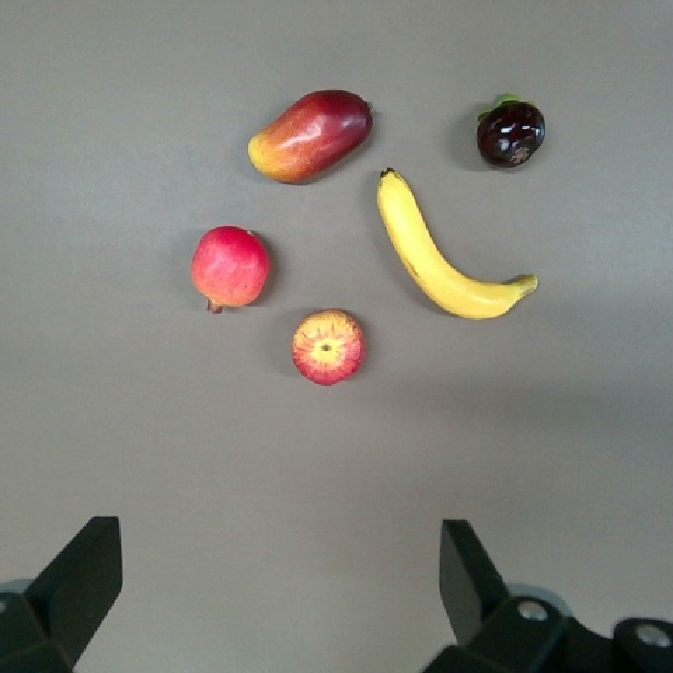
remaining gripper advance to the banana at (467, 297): 0.378 m
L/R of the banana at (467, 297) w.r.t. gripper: right
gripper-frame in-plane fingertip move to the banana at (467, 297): right 0.160 m / up 0.073 m
